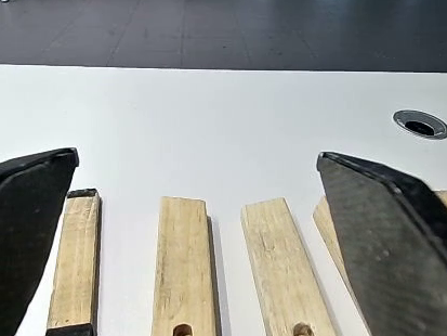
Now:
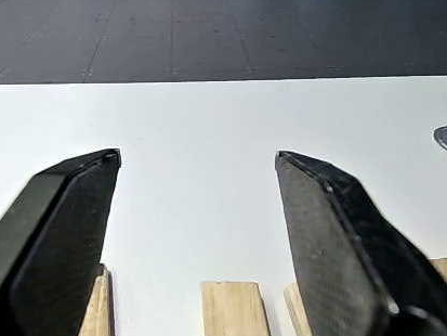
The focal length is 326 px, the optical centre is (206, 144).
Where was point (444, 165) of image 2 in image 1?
[400, 139]
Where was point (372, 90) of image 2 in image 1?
[347, 81]
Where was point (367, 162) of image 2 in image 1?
[331, 134]
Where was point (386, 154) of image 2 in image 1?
[350, 129]
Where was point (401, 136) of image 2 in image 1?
[365, 116]
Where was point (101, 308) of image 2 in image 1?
[91, 216]
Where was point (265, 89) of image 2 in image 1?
[250, 76]
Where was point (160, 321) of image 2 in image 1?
[137, 233]
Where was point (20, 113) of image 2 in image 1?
[34, 85]
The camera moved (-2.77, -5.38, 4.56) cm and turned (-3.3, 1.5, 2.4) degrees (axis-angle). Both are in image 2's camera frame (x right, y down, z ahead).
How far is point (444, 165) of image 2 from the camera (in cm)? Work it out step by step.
In image 1: (400, 139)
Lens distortion: small
Without the rotation = (400, 139) rotated by (3.3, -1.5, -2.4) degrees = (388, 113)
Disparity in x = 388 − 444 = -56 px
Pixels from centre = 388 − 206 = 182 px
Depth = (focal length × move right − pixels from centre × move ahead) / disparity = (326 × (-2.77) − 182 × 4.56) / (-56) = (-903.02 − 829.92) / (-56) = -1732.94 / (-56) = 30.9 cm
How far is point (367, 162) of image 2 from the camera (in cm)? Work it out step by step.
In image 1: (331, 134)
Lens distortion: small
Without the rotation = (331, 134) rotated by (3.3, -1.5, -2.4) degrees = (321, 110)
Disparity in y = 110 − 162 = -52 px
Pixels from centre = 110 − 144 = -34 px
Depth = (focal length × move down − pixels from centre × move ahead) / disparity = (326 × (-5.38) − (-34) × 4.56) / (-52) = (-1753.88 − (-155.04)) / (-52) = -1598.84 / (-52) = 30.7 cm
